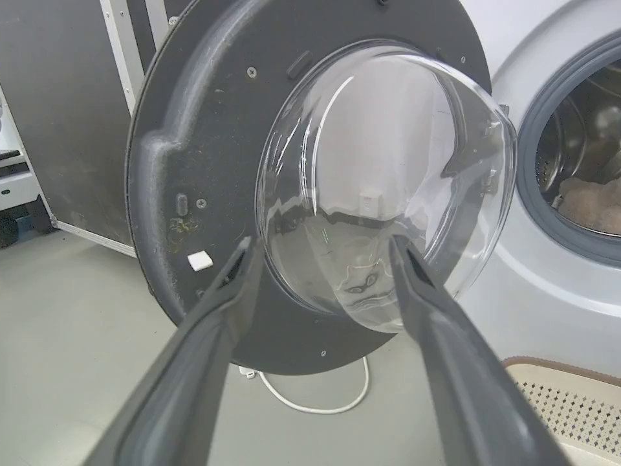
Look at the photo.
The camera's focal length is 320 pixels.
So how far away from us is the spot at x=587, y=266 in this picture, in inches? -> I'd estimate 18.7 inches.
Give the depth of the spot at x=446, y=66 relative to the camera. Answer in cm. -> The spot at x=446, y=66 sits about 27.4 centimeters away.
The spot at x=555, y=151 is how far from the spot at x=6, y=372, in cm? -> Straight line: 152.7 centimeters.
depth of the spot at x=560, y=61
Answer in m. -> 0.394 meters, roughly.
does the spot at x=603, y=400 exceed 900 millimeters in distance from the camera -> no
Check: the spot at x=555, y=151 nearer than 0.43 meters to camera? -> no
